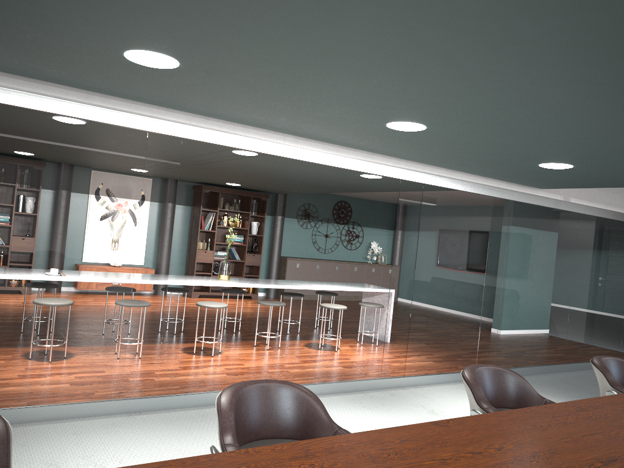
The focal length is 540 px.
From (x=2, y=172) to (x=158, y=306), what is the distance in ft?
4.15

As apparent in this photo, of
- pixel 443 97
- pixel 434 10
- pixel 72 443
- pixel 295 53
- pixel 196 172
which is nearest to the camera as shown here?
pixel 434 10

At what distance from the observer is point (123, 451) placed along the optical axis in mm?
3008

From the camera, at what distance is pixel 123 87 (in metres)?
3.08

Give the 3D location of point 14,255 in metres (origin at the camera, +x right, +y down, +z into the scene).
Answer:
(-1.76, 0.13, 3.20)

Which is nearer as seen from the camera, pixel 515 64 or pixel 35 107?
pixel 515 64

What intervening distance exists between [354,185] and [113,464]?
5146 mm

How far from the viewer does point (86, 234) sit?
11.2ft

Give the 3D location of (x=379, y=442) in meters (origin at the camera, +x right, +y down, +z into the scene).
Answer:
(0.20, 0.62, 1.61)

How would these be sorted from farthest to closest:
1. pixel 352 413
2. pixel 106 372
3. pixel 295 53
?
pixel 352 413 → pixel 106 372 → pixel 295 53

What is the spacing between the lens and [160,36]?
217 cm

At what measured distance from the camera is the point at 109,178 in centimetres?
347

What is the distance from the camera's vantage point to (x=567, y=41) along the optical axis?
5.94 feet

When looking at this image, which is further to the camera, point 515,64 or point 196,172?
point 196,172

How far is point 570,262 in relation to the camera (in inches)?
249

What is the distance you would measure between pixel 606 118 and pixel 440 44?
128 cm

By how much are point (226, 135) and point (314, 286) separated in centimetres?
298

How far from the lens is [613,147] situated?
132 inches

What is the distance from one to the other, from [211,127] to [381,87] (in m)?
1.54

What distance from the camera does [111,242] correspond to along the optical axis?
137 inches

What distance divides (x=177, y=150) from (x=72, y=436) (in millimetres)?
1895

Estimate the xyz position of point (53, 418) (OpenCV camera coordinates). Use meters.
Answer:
(-1.60, 1.14, 3.34)

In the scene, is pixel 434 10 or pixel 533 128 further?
pixel 533 128
